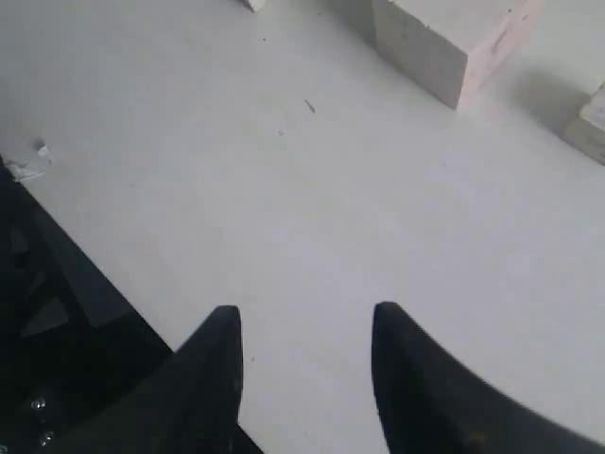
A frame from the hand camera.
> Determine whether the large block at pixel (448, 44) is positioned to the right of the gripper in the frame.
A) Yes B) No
A) Yes
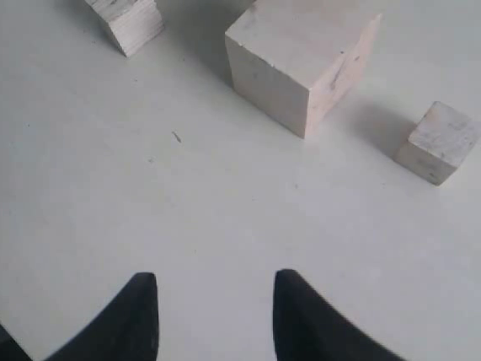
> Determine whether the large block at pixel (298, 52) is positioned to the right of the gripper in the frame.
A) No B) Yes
B) Yes
